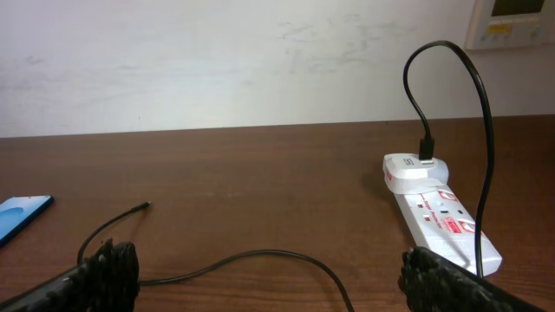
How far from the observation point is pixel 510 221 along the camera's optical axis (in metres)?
0.33

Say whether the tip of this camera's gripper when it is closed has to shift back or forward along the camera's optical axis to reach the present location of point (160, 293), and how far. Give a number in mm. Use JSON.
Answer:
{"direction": "forward", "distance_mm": 186}

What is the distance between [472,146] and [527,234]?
0.22 meters

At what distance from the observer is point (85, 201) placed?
0.43 m

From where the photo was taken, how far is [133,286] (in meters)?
0.09

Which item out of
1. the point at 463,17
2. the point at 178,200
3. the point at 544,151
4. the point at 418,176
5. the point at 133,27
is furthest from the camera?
the point at 133,27

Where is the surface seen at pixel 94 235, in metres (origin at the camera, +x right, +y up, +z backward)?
(-0.233, -0.104, -0.360)

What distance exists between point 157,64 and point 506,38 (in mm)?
676

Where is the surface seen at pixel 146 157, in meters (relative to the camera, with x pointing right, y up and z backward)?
(-0.250, -0.005, -0.545)

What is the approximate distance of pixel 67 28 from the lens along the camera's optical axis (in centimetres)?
56.2

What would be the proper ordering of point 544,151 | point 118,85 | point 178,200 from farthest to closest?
point 118,85, point 544,151, point 178,200

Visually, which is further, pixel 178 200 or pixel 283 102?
pixel 283 102

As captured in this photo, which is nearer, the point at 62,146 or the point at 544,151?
the point at 544,151

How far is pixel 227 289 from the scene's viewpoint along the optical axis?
0.921 ft

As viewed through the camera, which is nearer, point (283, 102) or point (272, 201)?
point (272, 201)

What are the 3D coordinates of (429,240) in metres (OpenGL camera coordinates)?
(0.158, -0.088, -0.286)

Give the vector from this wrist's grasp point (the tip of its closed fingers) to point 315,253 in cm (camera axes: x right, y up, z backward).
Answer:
(4.5, -7.5, -21.7)

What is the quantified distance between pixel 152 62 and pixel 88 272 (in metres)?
0.60

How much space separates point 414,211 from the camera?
0.32m

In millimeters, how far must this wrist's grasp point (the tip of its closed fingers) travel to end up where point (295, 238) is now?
248

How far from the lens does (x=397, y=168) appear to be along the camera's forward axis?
34.4cm

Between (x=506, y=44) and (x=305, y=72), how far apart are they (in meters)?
0.37

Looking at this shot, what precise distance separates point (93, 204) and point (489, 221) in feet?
1.76

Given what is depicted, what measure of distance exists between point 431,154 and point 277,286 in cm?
24.1

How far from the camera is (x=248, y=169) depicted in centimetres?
47.8

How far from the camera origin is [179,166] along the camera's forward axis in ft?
1.65

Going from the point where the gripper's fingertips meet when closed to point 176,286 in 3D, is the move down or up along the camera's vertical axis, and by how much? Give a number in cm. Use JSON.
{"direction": "down", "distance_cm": 10.0}
